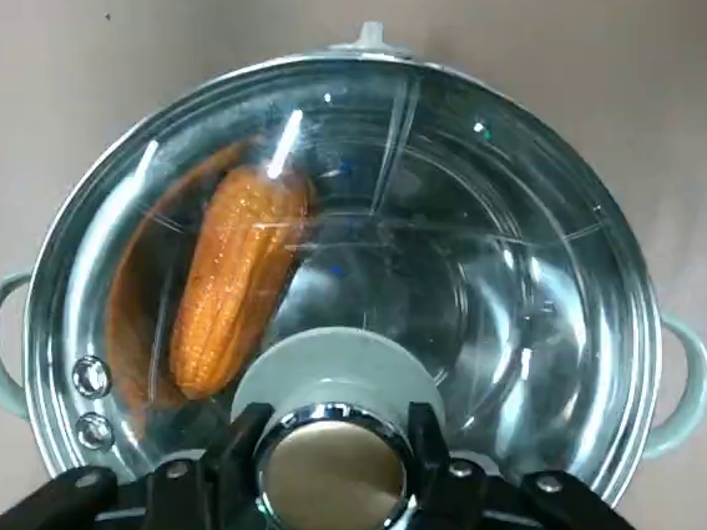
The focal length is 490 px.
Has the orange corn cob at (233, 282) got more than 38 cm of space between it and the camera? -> Nope.
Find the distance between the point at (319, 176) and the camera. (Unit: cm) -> 22.5
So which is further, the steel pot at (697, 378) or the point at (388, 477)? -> steel pot at (697, 378)
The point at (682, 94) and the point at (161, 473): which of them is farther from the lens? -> point at (682, 94)
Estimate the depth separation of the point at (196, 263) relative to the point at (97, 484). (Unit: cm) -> 12.1
